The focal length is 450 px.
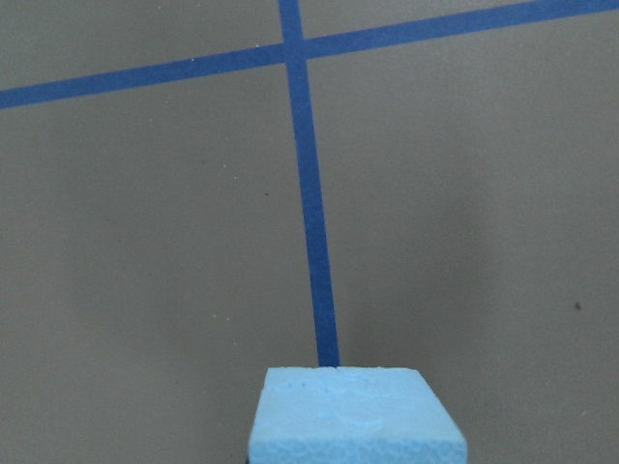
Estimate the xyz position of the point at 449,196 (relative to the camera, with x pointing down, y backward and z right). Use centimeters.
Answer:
(-1.6, -20.9, 6.5)

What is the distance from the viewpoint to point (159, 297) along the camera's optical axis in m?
0.223

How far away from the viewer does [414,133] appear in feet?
0.696

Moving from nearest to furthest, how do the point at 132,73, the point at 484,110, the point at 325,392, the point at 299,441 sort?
1. the point at 299,441
2. the point at 325,392
3. the point at 484,110
4. the point at 132,73

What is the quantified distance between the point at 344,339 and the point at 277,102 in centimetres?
12.0

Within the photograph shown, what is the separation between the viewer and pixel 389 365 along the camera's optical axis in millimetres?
209

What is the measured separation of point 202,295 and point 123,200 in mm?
64

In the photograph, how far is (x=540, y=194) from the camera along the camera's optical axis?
20.4 centimetres

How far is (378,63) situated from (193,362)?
0.171 meters

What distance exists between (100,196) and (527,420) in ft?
0.761

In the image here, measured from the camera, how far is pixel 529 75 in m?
0.207

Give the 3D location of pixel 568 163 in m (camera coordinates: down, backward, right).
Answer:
(-0.030, -0.203, 0.118)

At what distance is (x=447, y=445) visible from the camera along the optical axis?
0.096m

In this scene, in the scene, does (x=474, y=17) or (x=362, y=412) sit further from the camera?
(x=474, y=17)

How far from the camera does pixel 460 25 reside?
0.695 ft

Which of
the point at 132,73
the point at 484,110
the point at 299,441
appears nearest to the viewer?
the point at 299,441

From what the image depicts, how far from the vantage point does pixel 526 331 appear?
20.2cm

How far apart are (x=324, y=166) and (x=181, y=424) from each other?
14.5 cm

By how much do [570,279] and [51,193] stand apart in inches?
10.13

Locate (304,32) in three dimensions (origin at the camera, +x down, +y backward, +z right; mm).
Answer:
(-98, -221, -3)

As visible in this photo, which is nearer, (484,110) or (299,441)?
(299,441)

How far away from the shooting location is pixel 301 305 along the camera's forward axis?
0.215m

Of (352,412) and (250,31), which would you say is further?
(250,31)
